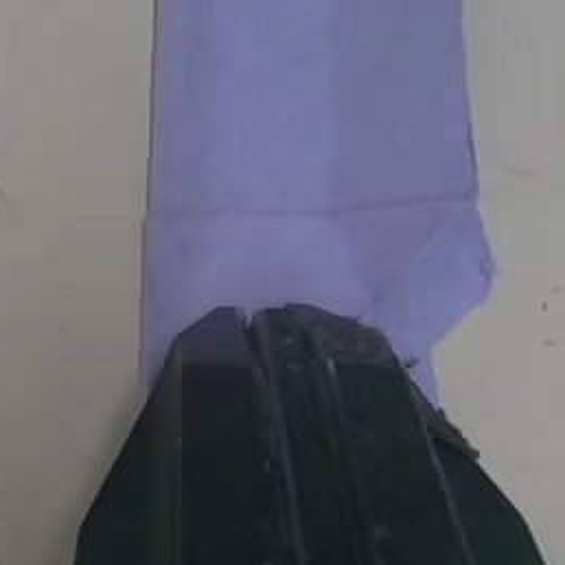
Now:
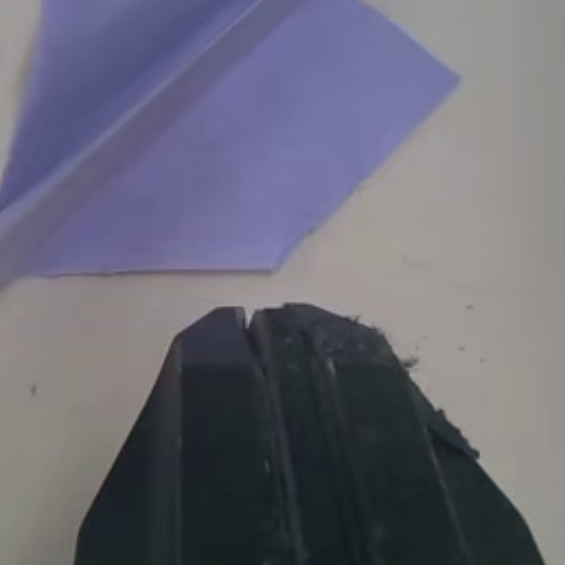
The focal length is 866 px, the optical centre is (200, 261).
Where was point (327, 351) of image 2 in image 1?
on the gripper
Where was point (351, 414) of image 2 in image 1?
on the gripper
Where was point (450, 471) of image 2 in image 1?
on the gripper
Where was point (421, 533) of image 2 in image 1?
on the gripper
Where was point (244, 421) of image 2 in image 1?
on the gripper
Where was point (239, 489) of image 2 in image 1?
on the gripper
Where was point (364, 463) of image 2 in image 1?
on the gripper
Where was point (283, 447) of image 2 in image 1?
on the gripper
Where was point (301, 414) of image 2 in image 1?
on the gripper
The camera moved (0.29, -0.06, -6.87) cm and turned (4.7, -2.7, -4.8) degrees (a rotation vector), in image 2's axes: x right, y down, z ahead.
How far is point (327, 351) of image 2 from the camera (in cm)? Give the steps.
Match in image 1: it moves with the camera, so can't triangulate
Depth by eye ≈ 7.5 cm
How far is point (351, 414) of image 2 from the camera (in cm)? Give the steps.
Match in image 1: it moves with the camera, so can't triangulate
Depth by eye ≈ 6.8 cm
